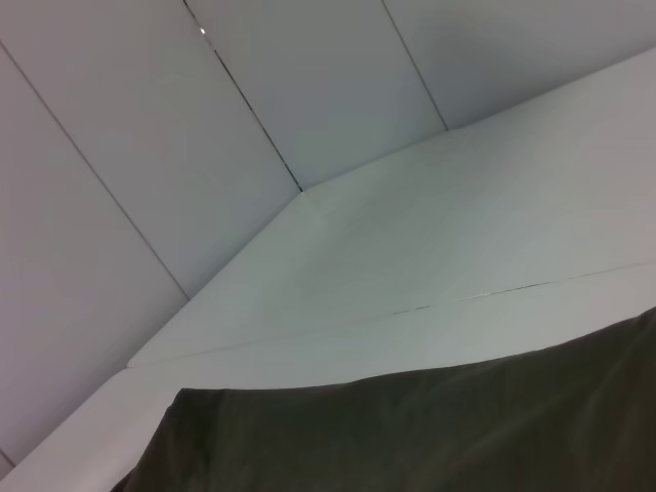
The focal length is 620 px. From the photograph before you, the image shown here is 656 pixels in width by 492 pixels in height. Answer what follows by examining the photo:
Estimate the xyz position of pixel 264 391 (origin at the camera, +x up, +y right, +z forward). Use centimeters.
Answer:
(-14.7, -7.1, 63.9)

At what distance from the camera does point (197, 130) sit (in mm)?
1268

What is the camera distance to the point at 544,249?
1.940 feet

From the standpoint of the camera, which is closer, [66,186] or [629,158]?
[629,158]

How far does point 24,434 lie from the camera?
96.0 centimetres

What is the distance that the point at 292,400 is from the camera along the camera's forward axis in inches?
23.19

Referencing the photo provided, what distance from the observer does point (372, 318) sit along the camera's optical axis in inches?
26.30

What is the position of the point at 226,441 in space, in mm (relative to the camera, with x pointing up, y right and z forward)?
(-182, -102, 590)

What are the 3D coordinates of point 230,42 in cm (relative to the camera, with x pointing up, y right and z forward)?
(42.9, -21.7, 130.1)

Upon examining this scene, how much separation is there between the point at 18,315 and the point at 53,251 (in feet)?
0.39

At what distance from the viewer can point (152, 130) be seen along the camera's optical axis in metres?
1.20

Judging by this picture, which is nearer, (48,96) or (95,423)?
(95,423)

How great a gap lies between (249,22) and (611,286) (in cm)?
98.6

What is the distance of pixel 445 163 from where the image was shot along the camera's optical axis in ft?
3.36

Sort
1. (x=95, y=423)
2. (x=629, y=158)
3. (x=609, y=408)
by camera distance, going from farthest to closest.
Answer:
(x=95, y=423)
(x=629, y=158)
(x=609, y=408)

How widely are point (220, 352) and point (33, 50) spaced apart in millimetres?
628

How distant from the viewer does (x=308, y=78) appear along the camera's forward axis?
126.5 centimetres

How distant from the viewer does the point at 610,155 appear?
2.293 feet

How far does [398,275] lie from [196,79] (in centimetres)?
75.8

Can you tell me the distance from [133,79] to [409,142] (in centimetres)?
54.3

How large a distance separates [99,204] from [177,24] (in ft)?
1.39

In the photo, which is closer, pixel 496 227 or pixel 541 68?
pixel 496 227

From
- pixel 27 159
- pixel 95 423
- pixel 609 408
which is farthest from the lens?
pixel 27 159
